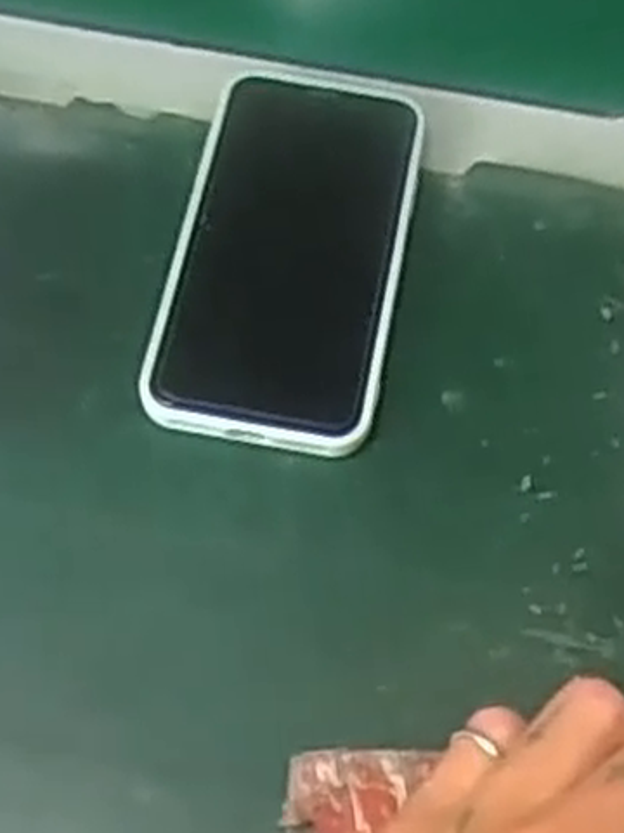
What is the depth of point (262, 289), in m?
0.46
